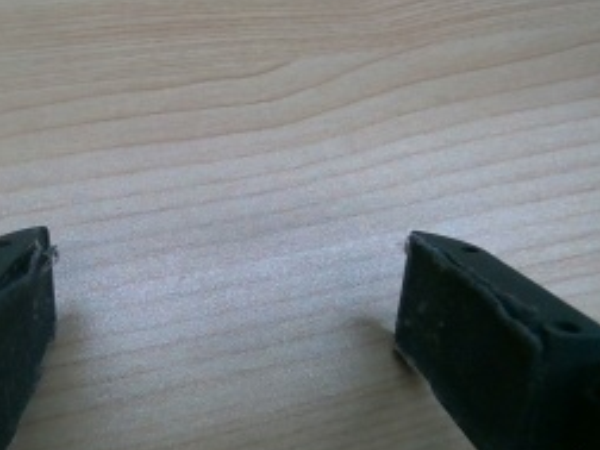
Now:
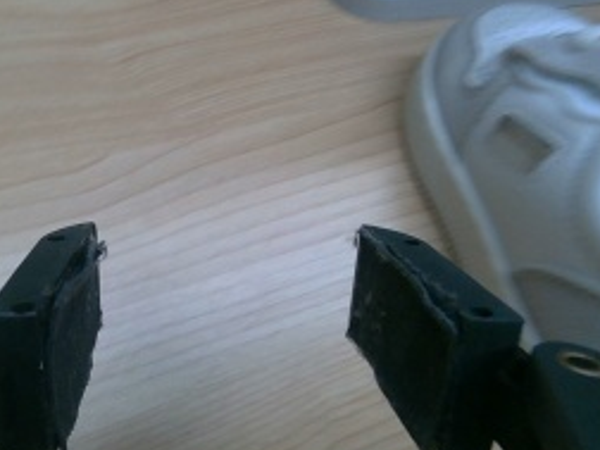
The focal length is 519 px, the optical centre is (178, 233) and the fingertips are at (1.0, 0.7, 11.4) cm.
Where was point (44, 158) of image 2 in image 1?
[213, 57]
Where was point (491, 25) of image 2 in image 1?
out of view
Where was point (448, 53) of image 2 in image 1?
out of view
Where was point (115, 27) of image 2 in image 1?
out of view
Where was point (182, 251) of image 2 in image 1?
[396, 184]
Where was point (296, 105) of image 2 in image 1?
[536, 19]
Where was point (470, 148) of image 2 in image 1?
out of view
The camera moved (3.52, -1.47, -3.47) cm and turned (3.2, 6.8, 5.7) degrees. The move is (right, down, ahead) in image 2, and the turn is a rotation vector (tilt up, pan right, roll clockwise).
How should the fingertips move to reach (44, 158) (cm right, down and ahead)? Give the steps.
Same point in image 1: (213, 57)
Lens distortion: small
Without the rotation = (213, 57) rotated by (-3.2, -6.8, -5.7) degrees = (135, 89)
Disparity in x = 135 - 44 = 91 px
Pixels from centre = 135 - 178 = -43 px
Depth = (focal length * move right - pixels from centre * move ahead) / disparity = (519 * 3.52 - (-43) * (-3.47)) / 91 = (1826.88 - 149.21) / 91 = 1677.67 / 91 = 18.4 cm
Right of the camera = (x - centre x) * depth / focal length = (44 - 178) * 18.4 / 519 = -4.8 cm
Down from the camera = (y - centre y) * depth / focal length = (158 - 233) * 18.4 / 519 = -2.7 cm
From the fingertips = (right, down, depth) - fingertips = (-4.8, -2.7, 18.4) - (1.0, 0.7, 11.4) = (-5.8, -3.4, 7.0) cm
Between the fingers? no
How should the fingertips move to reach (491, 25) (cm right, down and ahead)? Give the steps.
Same point in image 1: out of view, so can't triangulate
Depth: about 17.4 cm
Right of the camera: about 10.6 cm
Down from the camera: about -7.1 cm
From the fingertips = (right, down, depth) - fingertips = (10.6, -7.1, 17.4) - (1.0, 0.7, 11.4) = (9.6, -7.8, 6.0) cm
Between the fingers? no
